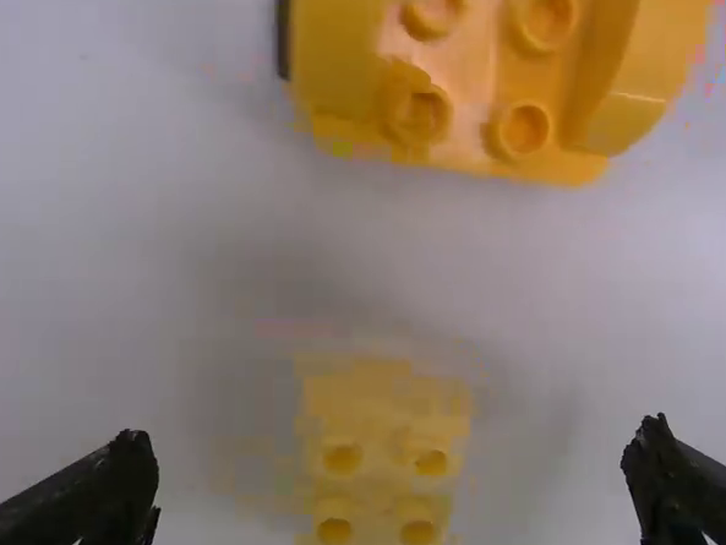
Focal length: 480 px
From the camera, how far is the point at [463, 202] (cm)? 10.0 cm from the camera.
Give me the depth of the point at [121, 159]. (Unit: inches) Roughly 3.7 in from the viewpoint.
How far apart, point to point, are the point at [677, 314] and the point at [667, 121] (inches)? They're about 1.8 in apart.
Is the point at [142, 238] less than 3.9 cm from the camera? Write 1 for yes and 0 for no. 0
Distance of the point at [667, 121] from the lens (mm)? That's 98 mm.
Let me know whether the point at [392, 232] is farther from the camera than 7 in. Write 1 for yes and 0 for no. 0
